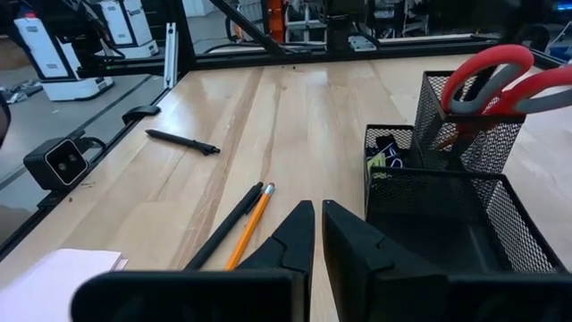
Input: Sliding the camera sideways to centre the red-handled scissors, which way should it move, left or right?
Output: right
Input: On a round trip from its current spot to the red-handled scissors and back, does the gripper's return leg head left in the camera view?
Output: yes
